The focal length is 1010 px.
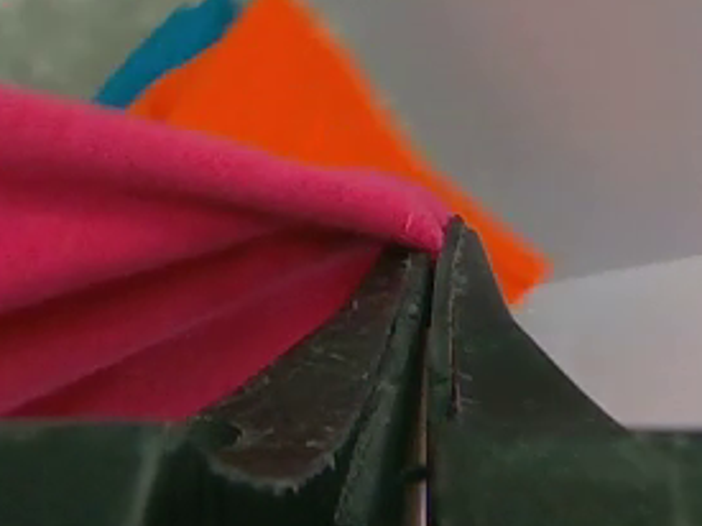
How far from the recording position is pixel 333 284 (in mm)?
166

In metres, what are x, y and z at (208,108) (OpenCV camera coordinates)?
(-0.075, -0.083, 0.539)

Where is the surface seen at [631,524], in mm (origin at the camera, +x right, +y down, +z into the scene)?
(9, 8, 32)

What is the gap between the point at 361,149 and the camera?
0.617 m

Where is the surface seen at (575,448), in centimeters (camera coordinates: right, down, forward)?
(0.8, 0.6, 3.4)

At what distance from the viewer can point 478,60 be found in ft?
2.287

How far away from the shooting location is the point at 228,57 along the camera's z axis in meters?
0.557

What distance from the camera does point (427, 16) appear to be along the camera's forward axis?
69.3cm

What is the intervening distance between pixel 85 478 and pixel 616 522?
17 millimetres

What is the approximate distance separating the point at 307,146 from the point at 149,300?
0.424 m

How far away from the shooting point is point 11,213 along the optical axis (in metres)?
0.154

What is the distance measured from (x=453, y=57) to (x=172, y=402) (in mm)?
574

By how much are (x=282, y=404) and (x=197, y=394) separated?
0.084m

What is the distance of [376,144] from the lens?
628mm

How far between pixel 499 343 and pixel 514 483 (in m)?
0.065

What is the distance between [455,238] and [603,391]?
0.567 meters

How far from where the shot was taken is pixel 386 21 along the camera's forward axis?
71.4 cm

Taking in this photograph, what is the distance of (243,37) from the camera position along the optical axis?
569 millimetres
